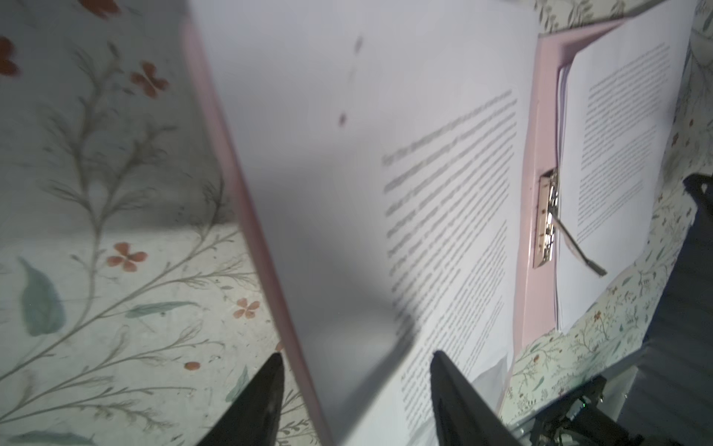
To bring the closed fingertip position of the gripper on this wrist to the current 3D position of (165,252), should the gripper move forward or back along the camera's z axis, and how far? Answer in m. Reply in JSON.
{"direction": "forward", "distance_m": 0.030}

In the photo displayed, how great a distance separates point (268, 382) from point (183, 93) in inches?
4.58

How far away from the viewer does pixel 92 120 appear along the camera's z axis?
0.101m

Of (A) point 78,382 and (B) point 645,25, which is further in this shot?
(B) point 645,25

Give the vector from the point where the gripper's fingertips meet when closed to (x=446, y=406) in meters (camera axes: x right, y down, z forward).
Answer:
(0.029, 0.003, -0.015)

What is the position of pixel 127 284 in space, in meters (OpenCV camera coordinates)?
(-0.111, 0.028, 0.121)

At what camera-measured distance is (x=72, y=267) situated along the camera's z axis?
11.1 centimetres

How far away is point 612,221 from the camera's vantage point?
31.3 cm

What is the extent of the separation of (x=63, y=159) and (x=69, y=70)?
0.032 meters

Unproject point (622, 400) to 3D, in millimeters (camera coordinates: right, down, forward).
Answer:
(628, 390, 586)

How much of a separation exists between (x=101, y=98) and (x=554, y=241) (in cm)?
35.7

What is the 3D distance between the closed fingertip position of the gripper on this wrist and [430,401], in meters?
0.098

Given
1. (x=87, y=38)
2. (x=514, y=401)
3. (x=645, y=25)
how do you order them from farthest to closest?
(x=514, y=401)
(x=645, y=25)
(x=87, y=38)

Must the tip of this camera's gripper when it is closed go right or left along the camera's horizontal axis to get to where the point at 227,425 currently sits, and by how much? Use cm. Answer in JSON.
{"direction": "left", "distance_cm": 3.1}

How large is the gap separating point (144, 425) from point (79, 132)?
149mm

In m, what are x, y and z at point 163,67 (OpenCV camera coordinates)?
(-0.082, -0.062, 0.106)

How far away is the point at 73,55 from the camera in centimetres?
9.5

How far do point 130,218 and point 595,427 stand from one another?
637 mm

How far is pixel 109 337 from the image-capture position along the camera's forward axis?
12.4 centimetres

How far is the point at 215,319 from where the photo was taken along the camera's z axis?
14.3 centimetres

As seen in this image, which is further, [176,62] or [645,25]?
[645,25]

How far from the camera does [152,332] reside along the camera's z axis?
13.1 cm

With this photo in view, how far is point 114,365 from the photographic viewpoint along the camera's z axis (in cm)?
12.8

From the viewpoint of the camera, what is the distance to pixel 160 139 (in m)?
0.112

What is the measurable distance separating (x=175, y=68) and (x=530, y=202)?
0.882 ft

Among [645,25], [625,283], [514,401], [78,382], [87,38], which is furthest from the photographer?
[625,283]

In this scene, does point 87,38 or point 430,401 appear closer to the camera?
point 87,38
